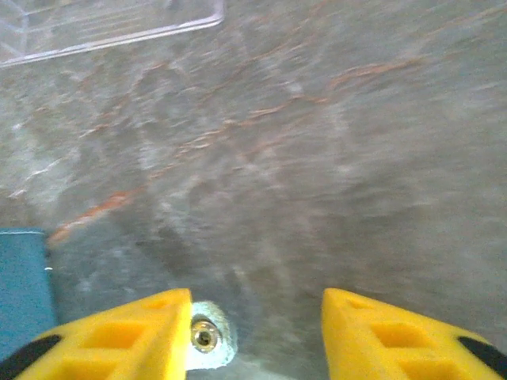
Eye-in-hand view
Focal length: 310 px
Q: how far the holder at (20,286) from gripper fingers
(in centimetres)
A: ~9.9 cm
Q: Which way is the metal stud from the fingertips, left or right, and how far in centimetres?
A: 1.8 cm to the left
Q: how much up/down does the arm need to go, in the gripper frame, to face the metal stud straight on
(in centimetres)
A: 2.1 cm down
